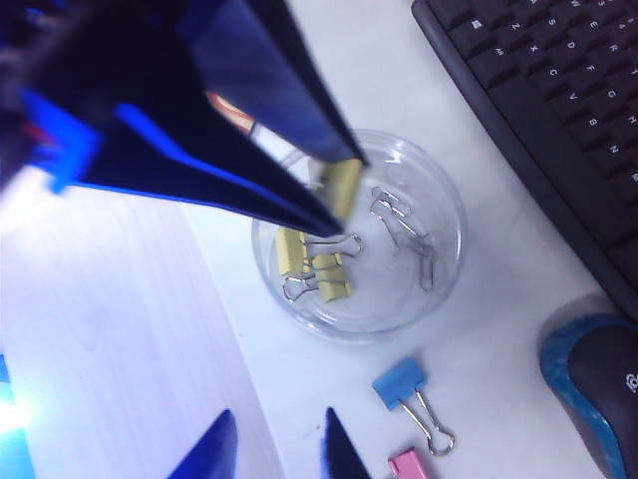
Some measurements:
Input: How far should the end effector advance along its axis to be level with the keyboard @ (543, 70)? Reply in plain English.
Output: To be level with the keyboard @ (543, 70), the gripper must still advance 0.226m.
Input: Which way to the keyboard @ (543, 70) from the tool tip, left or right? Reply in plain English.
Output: In the photo, the keyboard @ (543, 70) is found to the right of the gripper.
